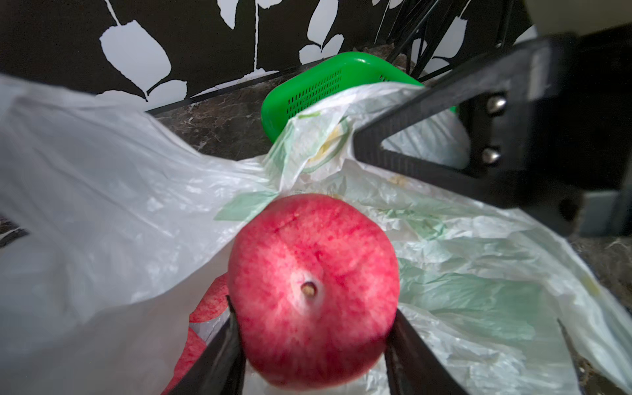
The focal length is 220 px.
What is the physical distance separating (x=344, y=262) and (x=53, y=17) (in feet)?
1.33

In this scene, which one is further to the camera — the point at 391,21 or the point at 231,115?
the point at 391,21

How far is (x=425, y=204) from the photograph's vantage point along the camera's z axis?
13.8 cm

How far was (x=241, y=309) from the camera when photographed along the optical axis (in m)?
0.08

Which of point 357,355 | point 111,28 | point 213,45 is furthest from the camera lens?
point 213,45

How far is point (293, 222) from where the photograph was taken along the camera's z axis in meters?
0.08

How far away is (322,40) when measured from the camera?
0.52 meters

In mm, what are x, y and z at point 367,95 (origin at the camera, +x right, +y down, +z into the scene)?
(29, -46, 113)

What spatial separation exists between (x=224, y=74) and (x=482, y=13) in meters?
0.60

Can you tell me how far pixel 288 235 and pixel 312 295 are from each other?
0.86 inches

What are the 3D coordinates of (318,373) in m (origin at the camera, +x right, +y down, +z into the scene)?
(0.003, 0.057, 0.074)

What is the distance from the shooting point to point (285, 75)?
0.47 metres

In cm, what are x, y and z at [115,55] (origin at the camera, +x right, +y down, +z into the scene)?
(-27.1, -17.7, 30.6)

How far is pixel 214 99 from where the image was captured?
39.6 centimetres

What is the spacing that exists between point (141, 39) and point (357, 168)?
0.37 meters

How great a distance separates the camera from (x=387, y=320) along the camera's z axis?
0.08m

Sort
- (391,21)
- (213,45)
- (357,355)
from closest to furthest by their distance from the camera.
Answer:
(357,355) → (213,45) → (391,21)

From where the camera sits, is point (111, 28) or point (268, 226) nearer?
point (268, 226)

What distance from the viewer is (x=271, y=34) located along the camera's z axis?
0.43 meters

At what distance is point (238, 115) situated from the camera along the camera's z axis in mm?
391

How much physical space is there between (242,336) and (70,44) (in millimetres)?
400

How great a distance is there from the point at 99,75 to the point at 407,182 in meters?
0.42
